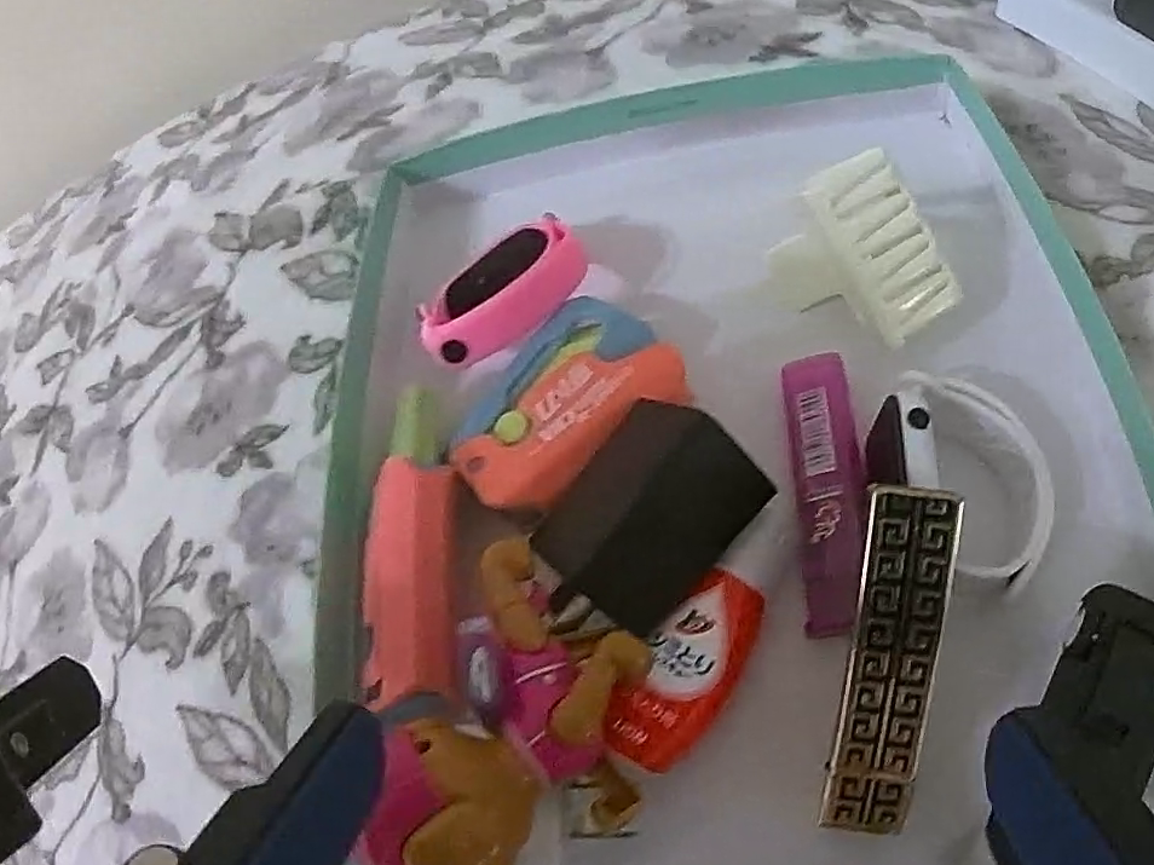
1. open gripper how much for the black charger block at x=668, y=494? Don't use digits.
Fifty millimetres
